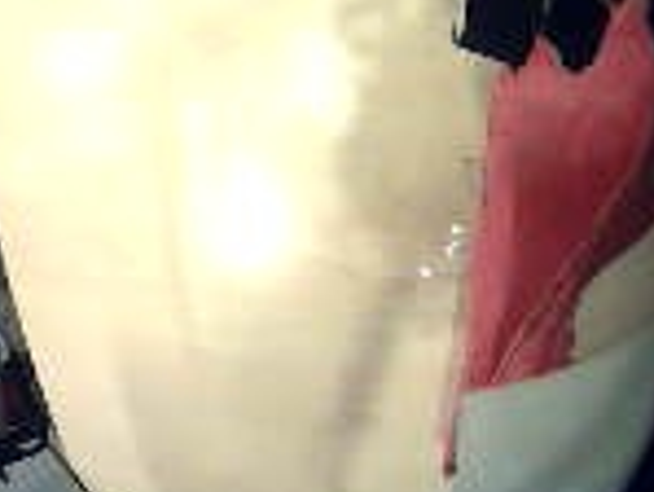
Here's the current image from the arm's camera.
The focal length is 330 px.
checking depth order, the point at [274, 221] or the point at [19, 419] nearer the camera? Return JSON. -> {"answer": "point at [274, 221]"}
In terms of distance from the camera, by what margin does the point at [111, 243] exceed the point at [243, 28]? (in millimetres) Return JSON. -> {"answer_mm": 45}
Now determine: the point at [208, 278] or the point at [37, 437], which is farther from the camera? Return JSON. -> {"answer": "point at [37, 437]"}
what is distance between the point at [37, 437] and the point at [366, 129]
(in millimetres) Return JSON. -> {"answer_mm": 1456}
